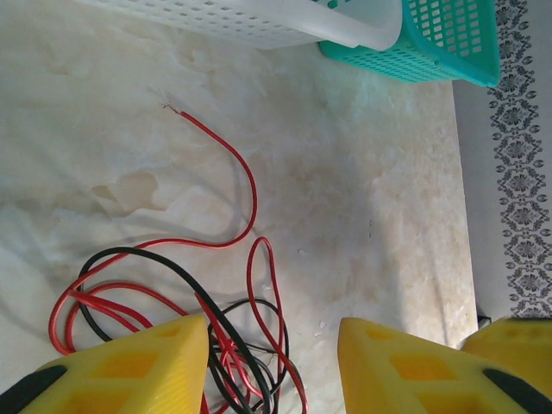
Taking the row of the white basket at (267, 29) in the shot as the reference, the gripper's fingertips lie below it.
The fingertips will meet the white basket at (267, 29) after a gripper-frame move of 0.00 metres to the left, 0.08 metres up and 0.18 metres forward.
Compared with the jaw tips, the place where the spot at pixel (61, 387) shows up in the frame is lower.
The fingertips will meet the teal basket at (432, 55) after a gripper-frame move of 0.13 metres to the right, 0.06 metres up and 0.24 metres forward.
